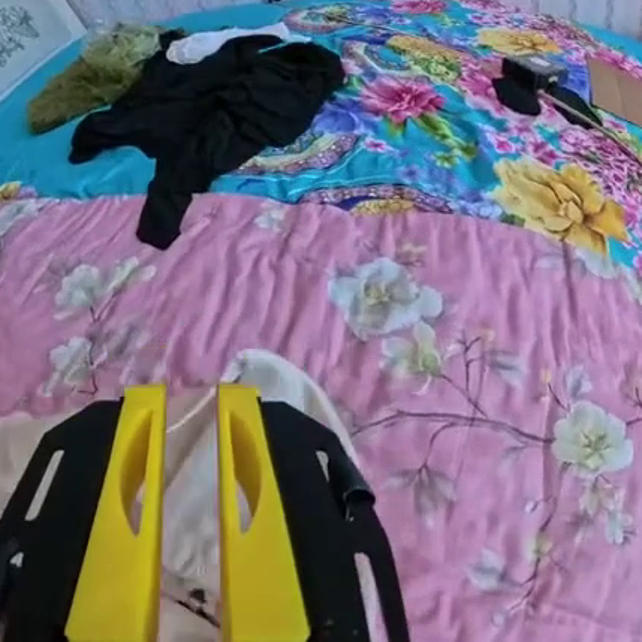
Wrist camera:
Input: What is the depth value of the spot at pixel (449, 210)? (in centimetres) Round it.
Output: 55 centimetres
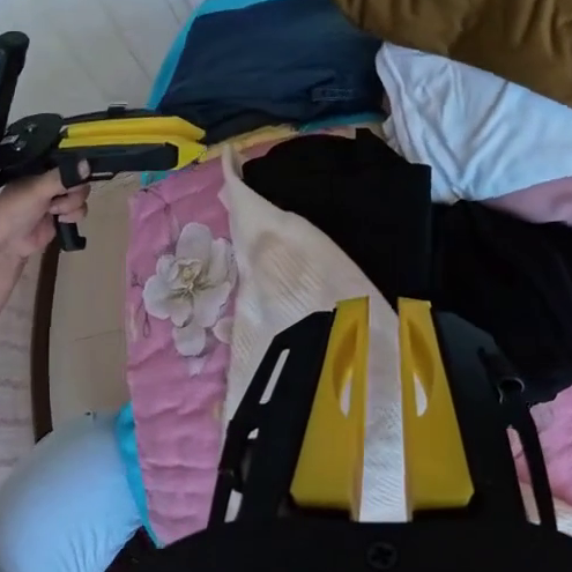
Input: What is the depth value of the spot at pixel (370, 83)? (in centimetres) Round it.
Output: 32 centimetres
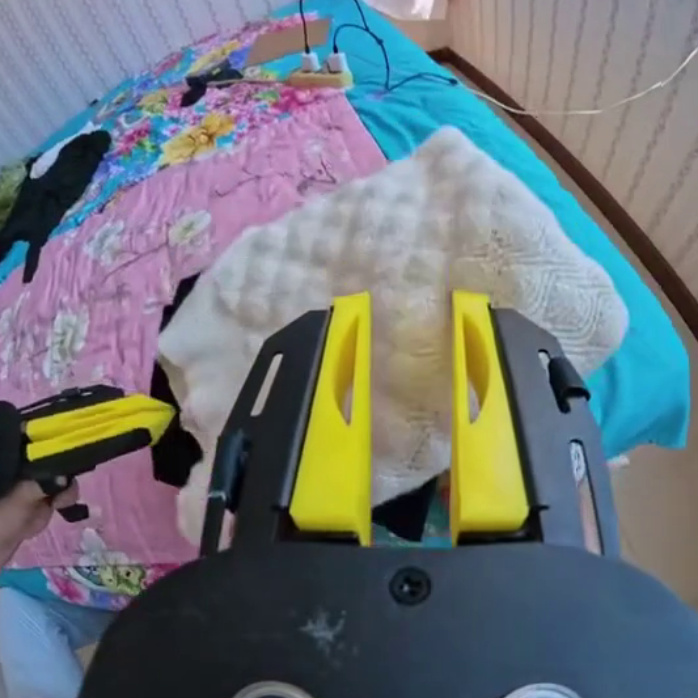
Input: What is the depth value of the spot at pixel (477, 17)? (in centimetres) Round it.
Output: 104 centimetres
